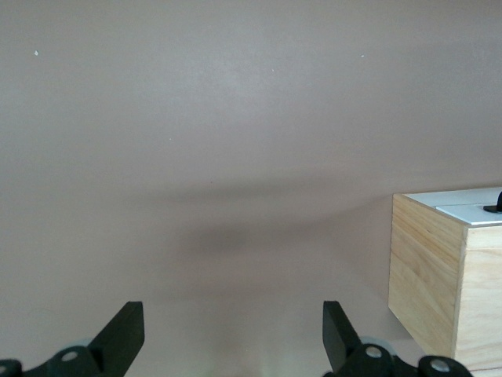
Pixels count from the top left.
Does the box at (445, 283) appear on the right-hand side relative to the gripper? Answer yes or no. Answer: yes
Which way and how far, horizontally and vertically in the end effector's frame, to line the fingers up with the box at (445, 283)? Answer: Aligning the claw with the box at (445, 283) in the gripper's frame takes 0.303m right and 0.103m down.
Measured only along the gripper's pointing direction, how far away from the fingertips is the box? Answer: Only counting the approach direction, the box is forward of the fingertip plane by 0.289m.
